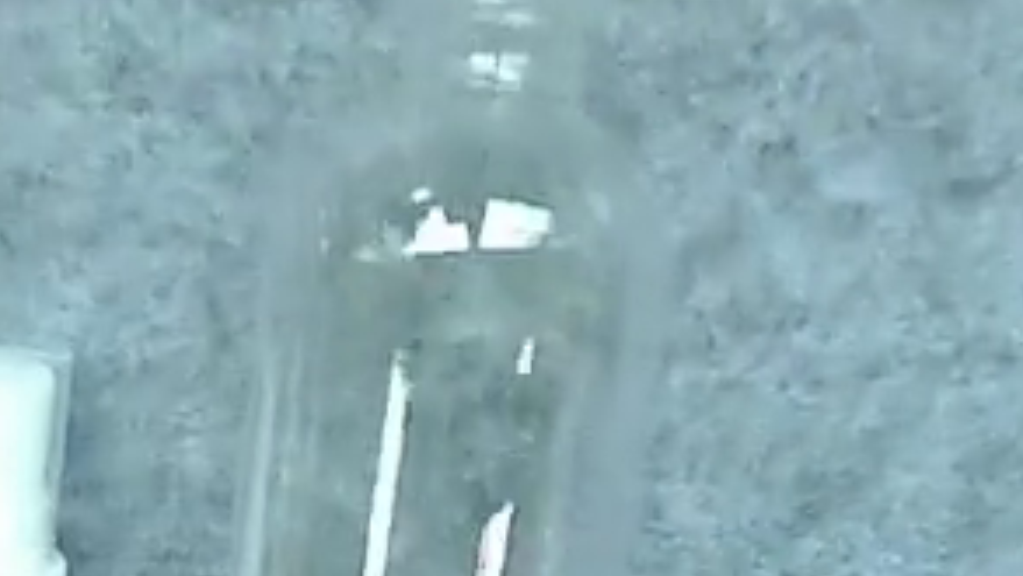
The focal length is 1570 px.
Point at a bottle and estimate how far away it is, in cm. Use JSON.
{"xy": [462, 270], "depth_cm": 18.2}
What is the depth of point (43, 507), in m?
0.172
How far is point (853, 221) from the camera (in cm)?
18.3
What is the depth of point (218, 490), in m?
0.186
